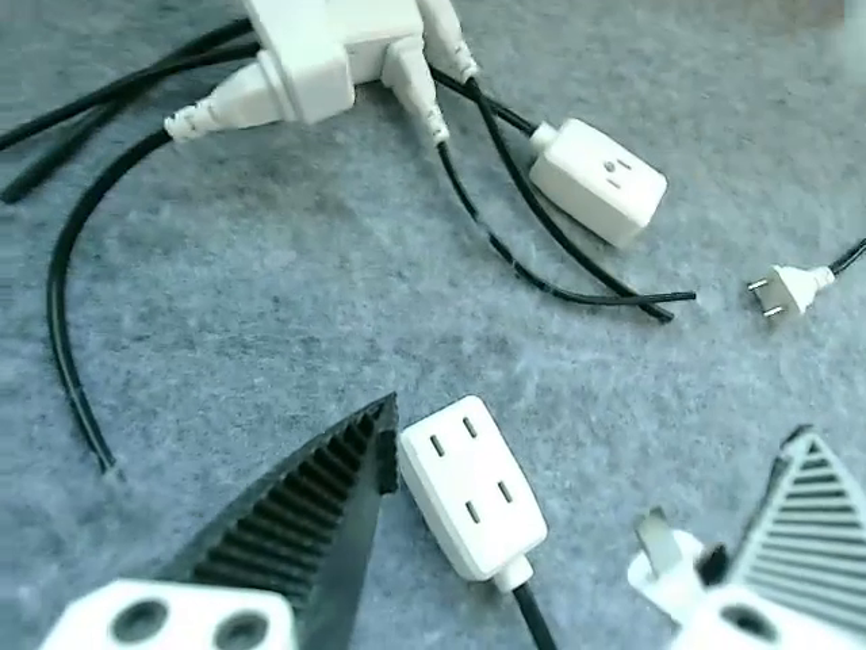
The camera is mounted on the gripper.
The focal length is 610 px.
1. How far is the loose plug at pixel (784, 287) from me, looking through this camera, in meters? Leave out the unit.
0.254
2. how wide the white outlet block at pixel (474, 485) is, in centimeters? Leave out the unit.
3.2
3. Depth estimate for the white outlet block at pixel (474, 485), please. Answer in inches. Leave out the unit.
7.2
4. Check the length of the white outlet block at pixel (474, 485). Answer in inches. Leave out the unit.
2.2
